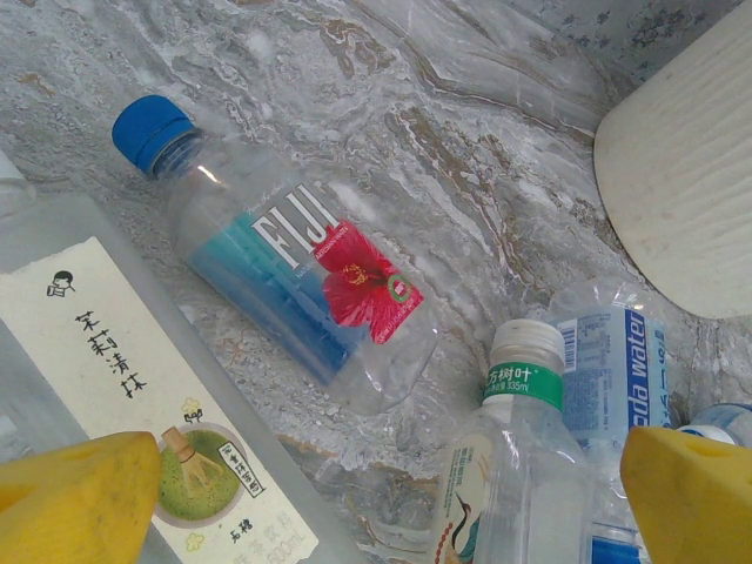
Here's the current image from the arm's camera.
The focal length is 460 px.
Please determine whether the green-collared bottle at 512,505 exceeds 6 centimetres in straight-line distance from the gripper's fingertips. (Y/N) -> Y.
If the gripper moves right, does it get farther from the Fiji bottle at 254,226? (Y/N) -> Y.
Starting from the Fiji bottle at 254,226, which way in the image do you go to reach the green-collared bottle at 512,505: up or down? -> down
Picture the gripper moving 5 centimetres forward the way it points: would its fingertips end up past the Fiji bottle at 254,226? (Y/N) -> N.
